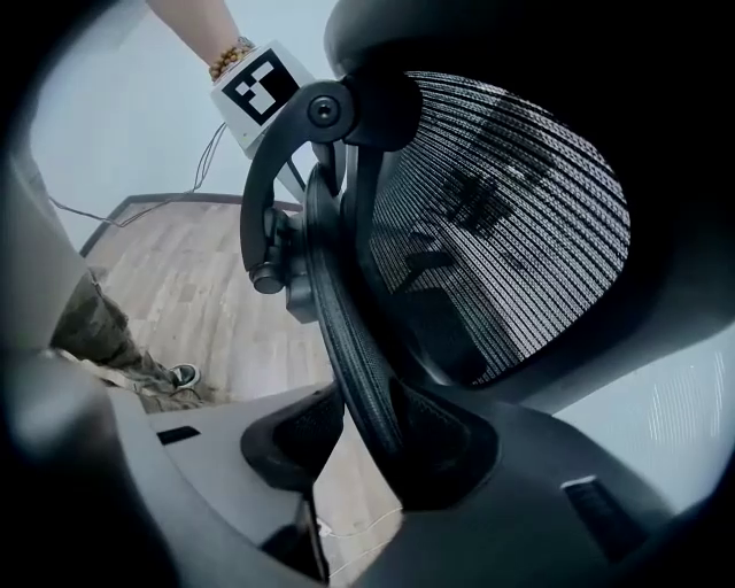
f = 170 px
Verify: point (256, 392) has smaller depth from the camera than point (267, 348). yep
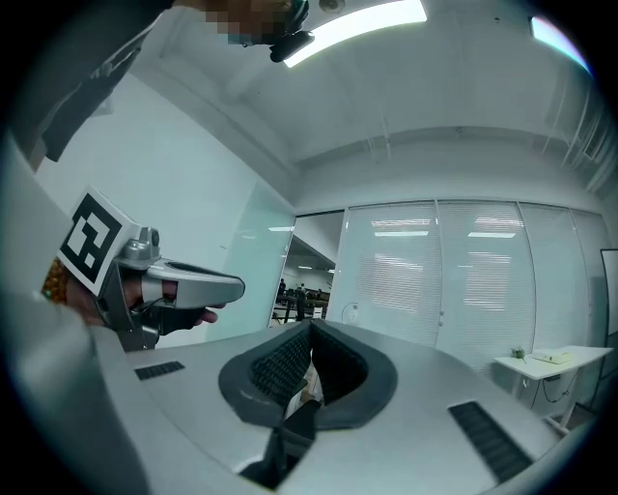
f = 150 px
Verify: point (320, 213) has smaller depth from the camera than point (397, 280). nope
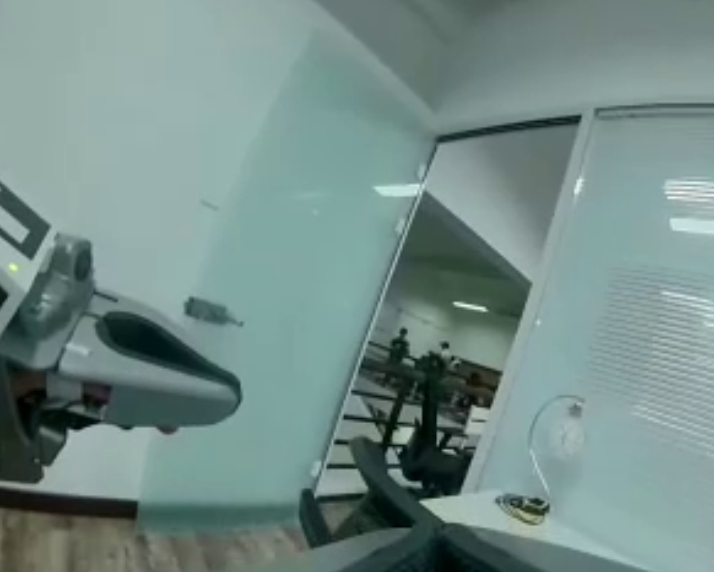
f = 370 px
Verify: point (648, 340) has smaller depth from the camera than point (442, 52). yep
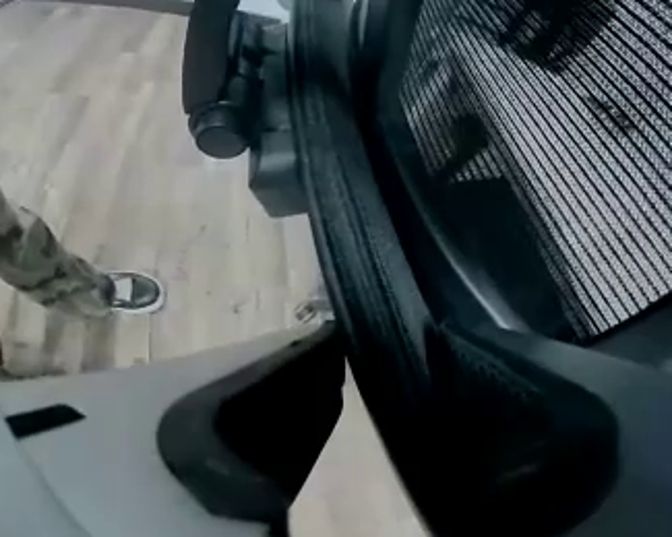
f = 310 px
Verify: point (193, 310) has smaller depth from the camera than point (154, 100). yep
